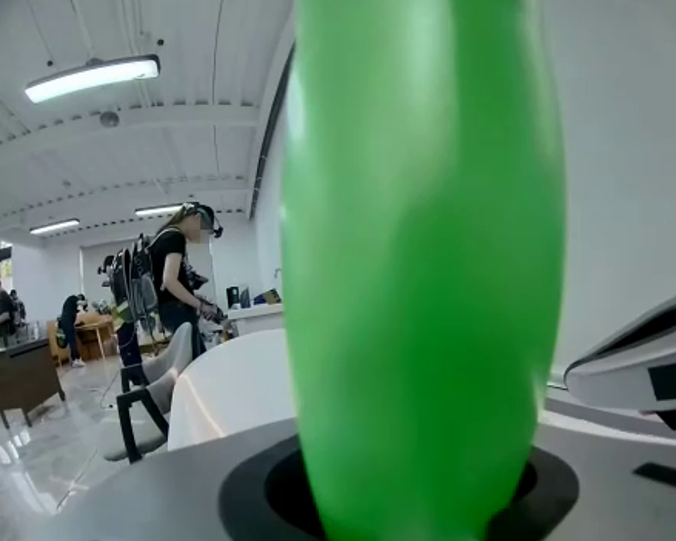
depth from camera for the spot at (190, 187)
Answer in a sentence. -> Its depth is about 133.9 in.
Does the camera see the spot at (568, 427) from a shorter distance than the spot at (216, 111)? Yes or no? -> yes
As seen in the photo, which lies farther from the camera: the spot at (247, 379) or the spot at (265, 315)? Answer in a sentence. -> The spot at (265, 315) is deeper.
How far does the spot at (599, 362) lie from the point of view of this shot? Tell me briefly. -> Depth: 2.8 in.
